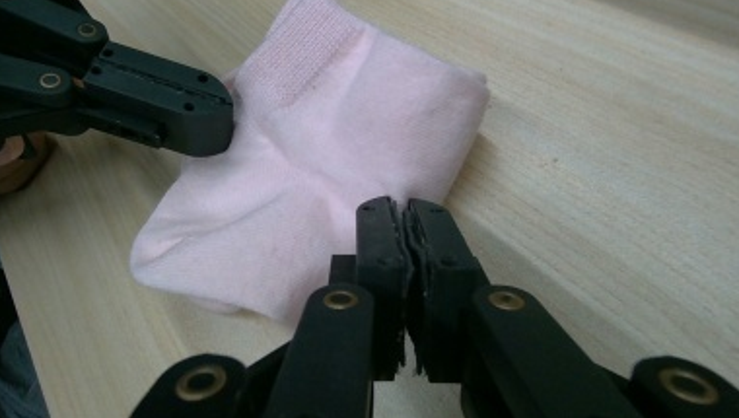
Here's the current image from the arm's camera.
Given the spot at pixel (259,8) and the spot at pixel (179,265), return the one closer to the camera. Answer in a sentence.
In the comparison between the spot at pixel (259,8) and the spot at pixel (179,265), the closer to the camera is the spot at pixel (179,265).
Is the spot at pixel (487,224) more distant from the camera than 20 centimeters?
No
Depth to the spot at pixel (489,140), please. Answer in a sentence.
Looking through the camera, the spot at pixel (489,140) is about 12.1 centimeters away.
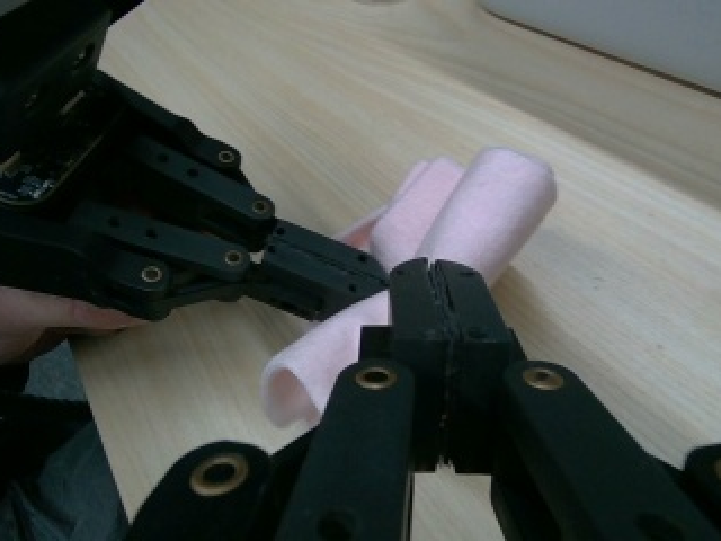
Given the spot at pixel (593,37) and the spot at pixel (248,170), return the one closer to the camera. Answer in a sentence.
In the comparison between the spot at pixel (593,37) and the spot at pixel (248,170), the closer to the camera is the spot at pixel (593,37).
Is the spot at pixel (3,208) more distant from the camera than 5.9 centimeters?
Yes
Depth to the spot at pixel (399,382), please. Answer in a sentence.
Looking through the camera, the spot at pixel (399,382) is about 6.5 centimeters away.
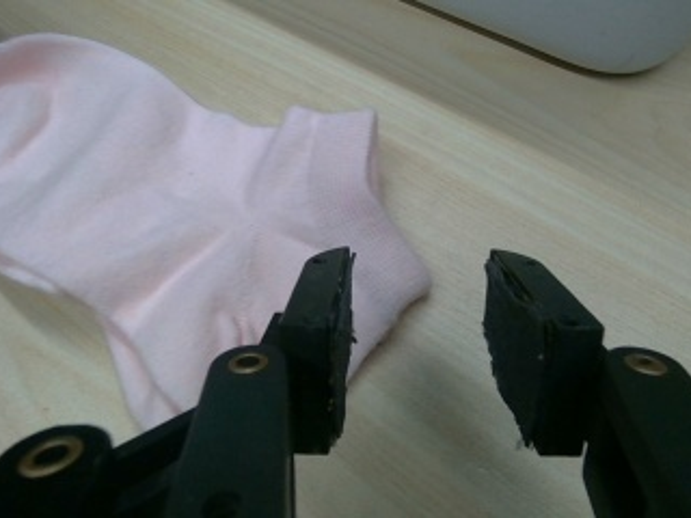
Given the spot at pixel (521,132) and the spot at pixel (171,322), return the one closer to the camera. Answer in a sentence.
In the comparison between the spot at pixel (521,132) and the spot at pixel (171,322), the closer to the camera is the spot at pixel (171,322).
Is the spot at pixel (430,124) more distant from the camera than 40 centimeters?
No
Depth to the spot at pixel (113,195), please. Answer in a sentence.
Looking through the camera, the spot at pixel (113,195) is about 15.1 centimeters away.
